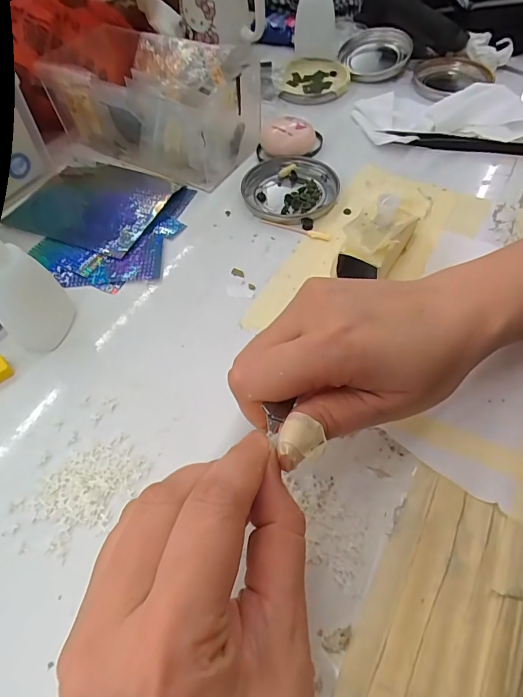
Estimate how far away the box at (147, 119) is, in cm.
37.4
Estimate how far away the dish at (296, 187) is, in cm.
35.3
